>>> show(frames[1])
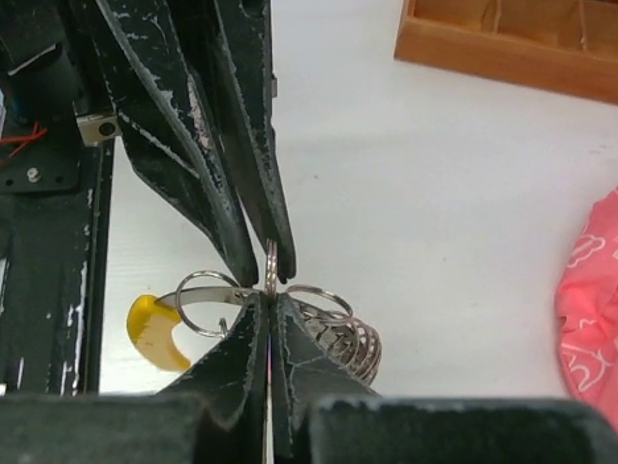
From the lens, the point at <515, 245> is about 43.6 cm away.
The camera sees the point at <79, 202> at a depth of 41.2 cm.
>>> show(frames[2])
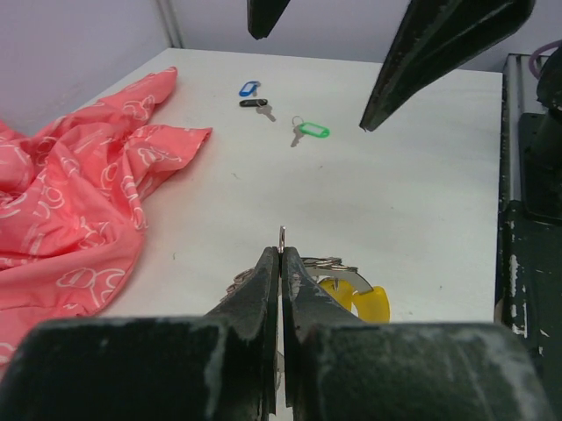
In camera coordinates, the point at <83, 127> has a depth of 44.2 cm.
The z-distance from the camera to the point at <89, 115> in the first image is 18.9 cm.
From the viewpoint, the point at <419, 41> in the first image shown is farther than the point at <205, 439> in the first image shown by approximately 48.2 cm.
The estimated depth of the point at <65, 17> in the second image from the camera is 60.3 cm.
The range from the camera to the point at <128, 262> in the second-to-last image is 39.2 cm.
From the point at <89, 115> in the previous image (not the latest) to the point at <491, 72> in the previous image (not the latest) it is 44.8 cm.
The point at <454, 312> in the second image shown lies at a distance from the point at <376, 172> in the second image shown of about 19.3 cm.
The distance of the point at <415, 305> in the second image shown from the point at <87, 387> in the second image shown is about 30.8 cm.
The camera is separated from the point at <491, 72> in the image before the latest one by 53.1 cm.
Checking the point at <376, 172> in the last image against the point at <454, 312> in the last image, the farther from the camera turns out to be the point at <376, 172> in the last image.
